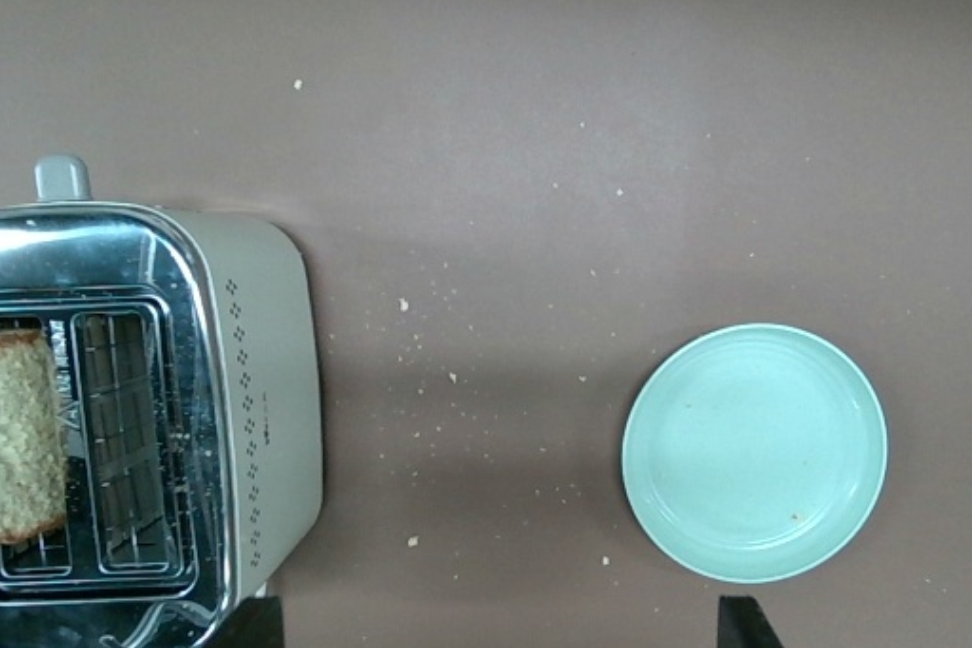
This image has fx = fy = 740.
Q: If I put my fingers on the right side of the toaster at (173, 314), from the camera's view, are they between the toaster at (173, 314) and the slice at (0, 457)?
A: No
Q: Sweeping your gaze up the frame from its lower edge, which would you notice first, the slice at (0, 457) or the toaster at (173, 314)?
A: The slice
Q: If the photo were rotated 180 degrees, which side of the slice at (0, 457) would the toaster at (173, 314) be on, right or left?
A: Left
